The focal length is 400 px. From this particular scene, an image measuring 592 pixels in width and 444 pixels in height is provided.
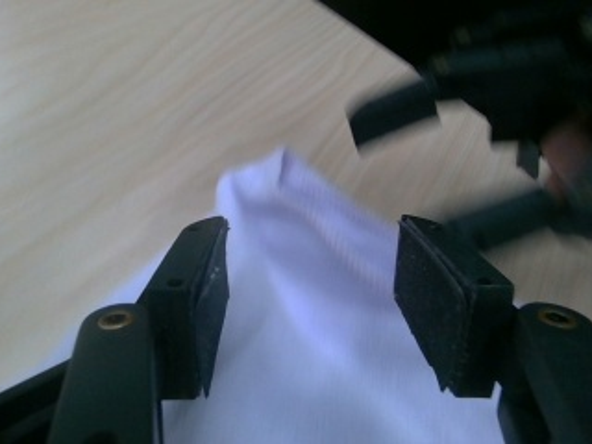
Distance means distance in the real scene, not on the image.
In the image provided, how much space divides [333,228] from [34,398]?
0.635 ft

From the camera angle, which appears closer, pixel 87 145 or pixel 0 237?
pixel 0 237

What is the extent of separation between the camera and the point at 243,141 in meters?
0.25

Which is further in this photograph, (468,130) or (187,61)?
(468,130)

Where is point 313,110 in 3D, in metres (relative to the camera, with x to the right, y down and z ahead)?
(0.012, -0.082, 0.296)

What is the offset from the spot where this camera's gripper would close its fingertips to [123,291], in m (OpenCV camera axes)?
(-0.082, 0.025, 0.063)

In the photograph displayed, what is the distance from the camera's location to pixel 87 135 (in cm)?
21.3

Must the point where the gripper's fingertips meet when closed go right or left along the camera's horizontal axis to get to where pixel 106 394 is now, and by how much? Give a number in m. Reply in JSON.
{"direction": "left", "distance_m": 0.028}

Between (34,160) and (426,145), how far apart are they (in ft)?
0.88

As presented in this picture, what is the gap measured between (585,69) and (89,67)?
0.829ft

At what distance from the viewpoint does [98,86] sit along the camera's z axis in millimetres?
235

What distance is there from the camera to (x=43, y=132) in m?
0.20

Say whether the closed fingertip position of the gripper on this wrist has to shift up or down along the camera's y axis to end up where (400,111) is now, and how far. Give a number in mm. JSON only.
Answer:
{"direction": "up", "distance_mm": 53}

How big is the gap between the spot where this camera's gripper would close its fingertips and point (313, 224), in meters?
0.12

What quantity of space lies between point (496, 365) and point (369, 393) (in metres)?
0.13

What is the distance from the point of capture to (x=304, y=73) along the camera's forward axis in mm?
318

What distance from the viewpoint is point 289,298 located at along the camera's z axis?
20.5cm

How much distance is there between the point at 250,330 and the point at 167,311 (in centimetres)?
12.4

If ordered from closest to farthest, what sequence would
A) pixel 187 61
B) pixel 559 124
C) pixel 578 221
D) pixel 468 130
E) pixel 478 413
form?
pixel 578 221
pixel 559 124
pixel 478 413
pixel 187 61
pixel 468 130

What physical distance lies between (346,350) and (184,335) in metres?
0.14

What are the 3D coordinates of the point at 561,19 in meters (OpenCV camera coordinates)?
(0.101, -0.077, 0.157)

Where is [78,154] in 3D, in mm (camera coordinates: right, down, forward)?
(-115, -36, 205)

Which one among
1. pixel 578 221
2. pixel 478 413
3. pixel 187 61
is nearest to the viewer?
pixel 578 221

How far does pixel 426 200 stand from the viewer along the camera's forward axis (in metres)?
0.29

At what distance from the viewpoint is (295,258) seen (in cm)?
22.0

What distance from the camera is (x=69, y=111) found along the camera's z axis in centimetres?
21.7

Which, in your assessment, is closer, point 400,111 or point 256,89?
point 400,111
